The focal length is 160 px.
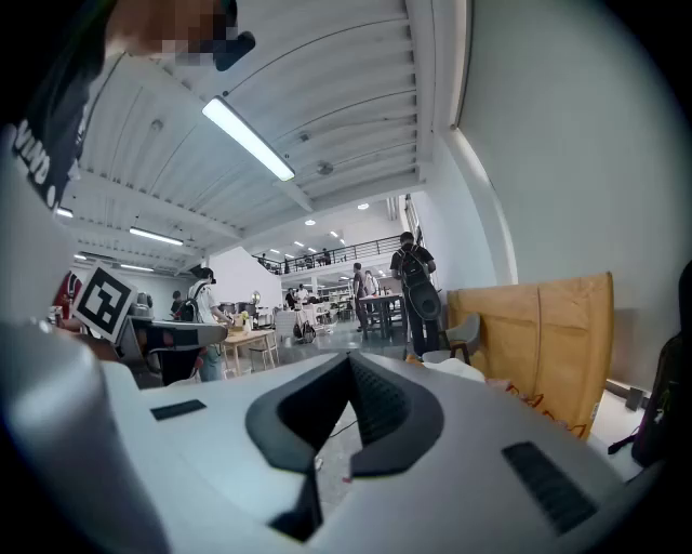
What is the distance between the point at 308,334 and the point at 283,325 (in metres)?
0.68

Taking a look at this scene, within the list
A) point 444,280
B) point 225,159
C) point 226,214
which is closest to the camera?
point 225,159

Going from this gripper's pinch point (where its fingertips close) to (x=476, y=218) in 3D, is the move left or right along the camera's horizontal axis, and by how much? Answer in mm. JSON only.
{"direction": "right", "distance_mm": 1073}

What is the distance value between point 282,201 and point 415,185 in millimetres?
2280

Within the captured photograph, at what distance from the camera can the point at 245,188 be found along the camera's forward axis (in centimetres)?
212.2

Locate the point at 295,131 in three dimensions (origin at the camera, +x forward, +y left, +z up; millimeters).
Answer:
(1398, 562, 1540)

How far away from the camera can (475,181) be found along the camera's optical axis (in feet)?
3.51

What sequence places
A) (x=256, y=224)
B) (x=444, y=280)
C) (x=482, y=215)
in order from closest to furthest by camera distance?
1. (x=482, y=215)
2. (x=444, y=280)
3. (x=256, y=224)

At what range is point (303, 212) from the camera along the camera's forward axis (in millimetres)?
2833

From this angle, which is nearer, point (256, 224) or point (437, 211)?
point (437, 211)

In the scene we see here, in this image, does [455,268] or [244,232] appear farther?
[244,232]

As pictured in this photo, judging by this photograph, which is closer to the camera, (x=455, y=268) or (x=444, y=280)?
(x=455, y=268)

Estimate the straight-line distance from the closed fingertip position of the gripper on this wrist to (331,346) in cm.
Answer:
293.8

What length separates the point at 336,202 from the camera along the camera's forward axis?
8.692 feet

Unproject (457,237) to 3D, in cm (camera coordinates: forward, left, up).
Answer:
(154.6, -120.1, 38.2)

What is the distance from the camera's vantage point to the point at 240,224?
310.8cm

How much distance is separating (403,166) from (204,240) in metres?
4.78

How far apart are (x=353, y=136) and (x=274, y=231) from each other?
2.35 meters

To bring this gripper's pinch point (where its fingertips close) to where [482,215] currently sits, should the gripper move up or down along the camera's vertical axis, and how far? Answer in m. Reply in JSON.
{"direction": "up", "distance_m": 0.505}

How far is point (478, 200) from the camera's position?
1053 mm

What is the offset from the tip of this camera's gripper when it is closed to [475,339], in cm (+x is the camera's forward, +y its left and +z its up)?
(91.0, -99.9, -46.4)

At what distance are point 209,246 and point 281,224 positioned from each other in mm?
2673

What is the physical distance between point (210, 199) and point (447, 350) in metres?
3.90

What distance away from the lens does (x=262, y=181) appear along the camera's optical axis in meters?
2.06

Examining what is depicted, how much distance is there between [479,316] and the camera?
113.0 cm

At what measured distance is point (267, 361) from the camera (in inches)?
94.92

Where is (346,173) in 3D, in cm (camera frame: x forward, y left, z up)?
(223.1, 1.1, 149.4)
